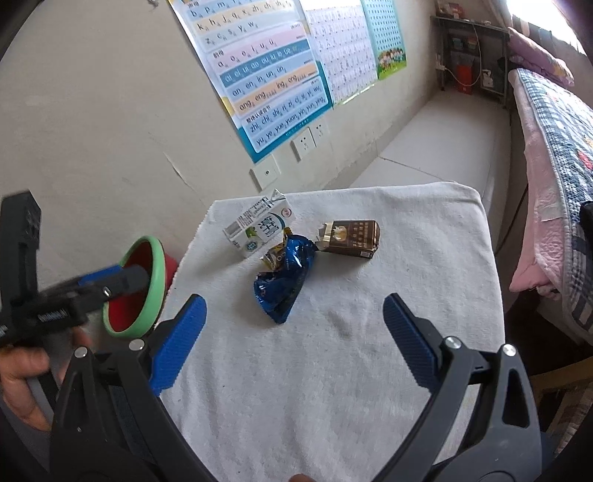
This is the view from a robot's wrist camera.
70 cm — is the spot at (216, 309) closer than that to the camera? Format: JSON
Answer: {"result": true}
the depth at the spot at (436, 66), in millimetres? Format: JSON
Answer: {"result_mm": 1247}
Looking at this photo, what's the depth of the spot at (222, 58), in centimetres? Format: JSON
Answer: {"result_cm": 43}
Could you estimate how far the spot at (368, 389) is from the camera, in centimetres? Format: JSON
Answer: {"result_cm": 20}
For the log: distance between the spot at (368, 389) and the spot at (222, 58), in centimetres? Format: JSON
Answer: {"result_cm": 71}
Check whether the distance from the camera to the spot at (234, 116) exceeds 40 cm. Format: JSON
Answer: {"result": true}
